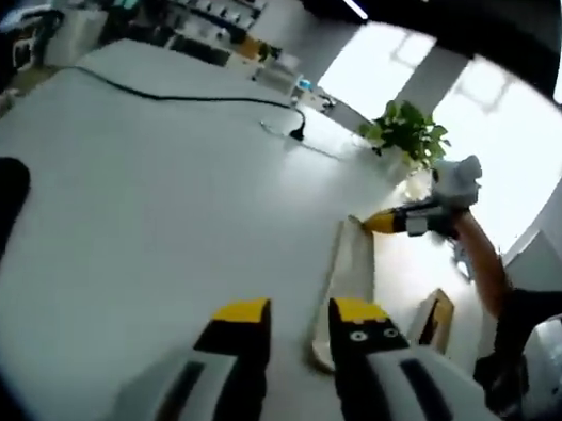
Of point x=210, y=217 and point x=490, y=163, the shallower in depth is point x=210, y=217.
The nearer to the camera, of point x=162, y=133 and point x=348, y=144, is point x=162, y=133.
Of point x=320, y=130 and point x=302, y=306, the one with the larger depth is point x=320, y=130.
